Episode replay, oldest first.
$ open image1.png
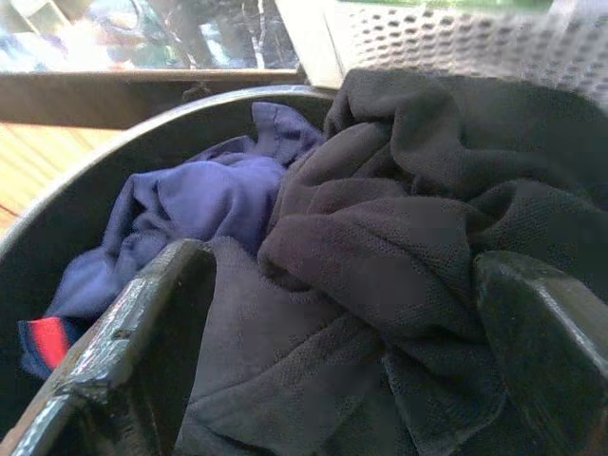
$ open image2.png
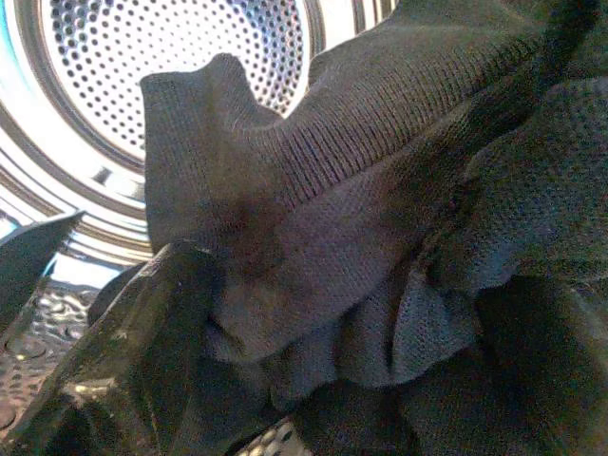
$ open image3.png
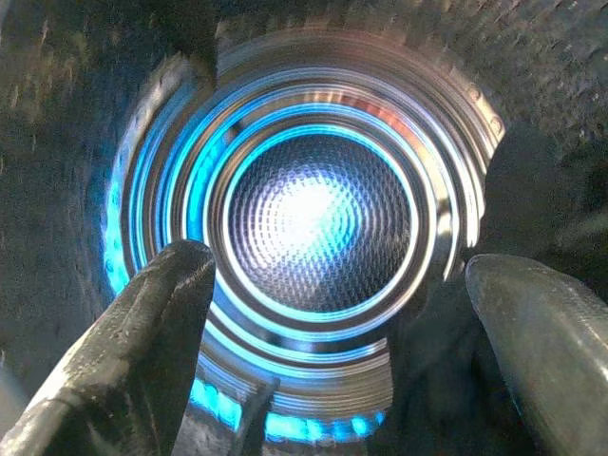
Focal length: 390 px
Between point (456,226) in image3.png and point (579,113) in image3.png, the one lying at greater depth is point (456,226) in image3.png.
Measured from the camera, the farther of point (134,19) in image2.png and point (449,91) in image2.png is point (134,19) in image2.png.
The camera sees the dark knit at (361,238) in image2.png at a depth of 7 cm.
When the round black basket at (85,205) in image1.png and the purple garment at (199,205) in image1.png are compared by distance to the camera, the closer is the purple garment.
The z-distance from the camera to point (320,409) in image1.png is 11 cm.
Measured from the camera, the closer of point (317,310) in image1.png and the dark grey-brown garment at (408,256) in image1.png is the dark grey-brown garment at (408,256) in image1.png.
